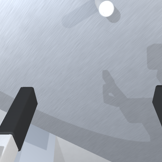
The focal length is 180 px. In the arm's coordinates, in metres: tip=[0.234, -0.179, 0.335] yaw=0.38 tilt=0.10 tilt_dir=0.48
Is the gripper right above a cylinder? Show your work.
Cylinder: pixel (105, 7)
Where the gripper would land: (81, 13)
Error right in the image ≈ 0.036 m
Error up in the image ≈ 0.022 m
Image right, in the arm's axes = (cos(yaw), sin(yaw)) = (cos(0.38), sin(0.38)) = (0.929, 0.371)
Image up, in the arm's axes = (-sin(yaw), cos(yaw)) = (-0.371, 0.929)
Move = error right × image right + error up × image up = 0.036 × (0.929, 0.371) + 0.022 × (-0.371, 0.929) = (0.025, 0.034) m
Goal = tip + move = (0.234, -0.179) + (0.025, 0.034) = (0.259, -0.145) m
Distance to move = √(0.025² + 0.034²) = 0.042 m
Lined up (within 0.02 m)? 0.042 ≥ 0.02, so no
